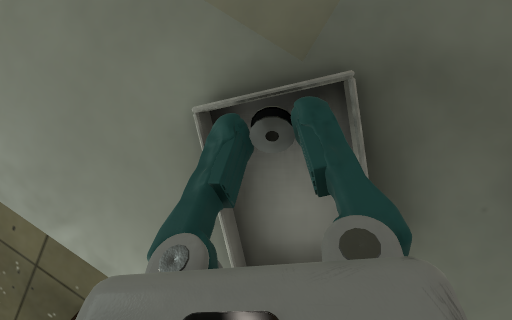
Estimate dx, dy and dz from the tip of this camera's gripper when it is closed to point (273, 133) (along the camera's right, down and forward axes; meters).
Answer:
(0.001, 0.003, 0.003)

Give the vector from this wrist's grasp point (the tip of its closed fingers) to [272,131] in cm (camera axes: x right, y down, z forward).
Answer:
(0.1, 0.2, 0.4)

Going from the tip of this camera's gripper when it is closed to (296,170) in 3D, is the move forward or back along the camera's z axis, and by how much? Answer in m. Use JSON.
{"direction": "forward", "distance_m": 0.025}

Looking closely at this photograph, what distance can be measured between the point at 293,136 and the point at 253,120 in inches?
0.79

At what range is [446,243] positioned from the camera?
0.14m

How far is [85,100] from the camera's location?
166 millimetres

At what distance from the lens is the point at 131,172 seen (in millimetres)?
172

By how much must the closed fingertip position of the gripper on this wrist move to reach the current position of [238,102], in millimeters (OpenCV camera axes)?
(-16, -13, 6)

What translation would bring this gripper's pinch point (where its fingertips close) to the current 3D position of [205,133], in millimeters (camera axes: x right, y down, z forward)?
(-34, 2, 16)

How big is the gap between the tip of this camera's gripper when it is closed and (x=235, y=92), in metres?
0.04

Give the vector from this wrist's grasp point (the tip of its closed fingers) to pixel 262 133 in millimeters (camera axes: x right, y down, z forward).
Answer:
(-4, 4, -4)

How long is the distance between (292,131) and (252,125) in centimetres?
1.8

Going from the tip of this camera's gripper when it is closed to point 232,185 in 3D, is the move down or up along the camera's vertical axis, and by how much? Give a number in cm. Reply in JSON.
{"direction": "down", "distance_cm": 2.6}

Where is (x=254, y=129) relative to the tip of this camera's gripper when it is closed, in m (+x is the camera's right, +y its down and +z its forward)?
(-0.008, 0.002, -0.006)

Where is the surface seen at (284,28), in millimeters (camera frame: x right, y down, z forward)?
(15, -68, 134)

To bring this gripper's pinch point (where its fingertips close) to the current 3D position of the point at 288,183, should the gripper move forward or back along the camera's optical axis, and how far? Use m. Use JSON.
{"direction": "forward", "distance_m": 0.027}

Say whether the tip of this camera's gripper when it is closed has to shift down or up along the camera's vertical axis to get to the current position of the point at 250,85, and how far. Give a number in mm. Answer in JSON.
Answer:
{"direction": "up", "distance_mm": 26}

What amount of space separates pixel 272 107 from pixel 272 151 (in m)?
0.02

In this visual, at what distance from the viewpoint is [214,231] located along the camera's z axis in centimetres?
16.9

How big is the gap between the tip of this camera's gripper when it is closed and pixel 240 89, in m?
0.04
